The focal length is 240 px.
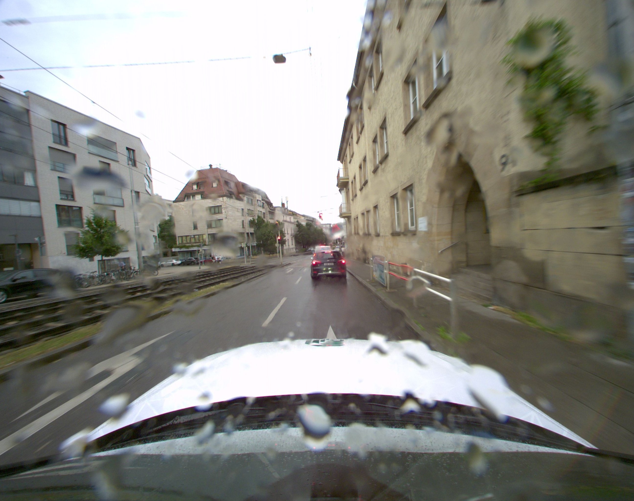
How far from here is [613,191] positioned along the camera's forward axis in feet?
8.65

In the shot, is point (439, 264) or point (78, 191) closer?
point (439, 264)

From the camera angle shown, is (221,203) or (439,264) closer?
(439,264)

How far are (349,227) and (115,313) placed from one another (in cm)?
2560

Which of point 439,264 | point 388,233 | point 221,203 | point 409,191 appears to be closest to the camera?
point 439,264

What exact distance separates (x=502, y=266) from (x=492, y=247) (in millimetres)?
417

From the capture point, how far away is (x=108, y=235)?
2126cm

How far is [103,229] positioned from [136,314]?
21.3 m

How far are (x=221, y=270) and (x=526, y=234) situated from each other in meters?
24.6

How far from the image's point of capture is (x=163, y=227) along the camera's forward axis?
2948 inches

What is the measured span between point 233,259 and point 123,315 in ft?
171

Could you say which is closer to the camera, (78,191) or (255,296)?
(255,296)

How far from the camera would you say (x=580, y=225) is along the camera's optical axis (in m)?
3.13

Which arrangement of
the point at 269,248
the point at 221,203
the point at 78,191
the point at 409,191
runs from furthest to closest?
the point at 269,248
the point at 221,203
the point at 78,191
the point at 409,191

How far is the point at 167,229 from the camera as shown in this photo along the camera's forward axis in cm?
7483

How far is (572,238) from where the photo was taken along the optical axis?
324cm

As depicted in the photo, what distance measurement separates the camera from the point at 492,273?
4.86m

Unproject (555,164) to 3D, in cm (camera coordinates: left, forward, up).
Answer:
(-404, 410, 145)

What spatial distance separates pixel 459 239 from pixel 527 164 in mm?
3451

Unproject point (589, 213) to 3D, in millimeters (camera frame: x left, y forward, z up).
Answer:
(-3408, 3012, 446)

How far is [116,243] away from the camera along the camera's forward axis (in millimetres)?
21121

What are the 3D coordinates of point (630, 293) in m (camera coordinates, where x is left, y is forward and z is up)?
(-3.49, 2.68, -0.50)

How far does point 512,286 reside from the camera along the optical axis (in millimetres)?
4404
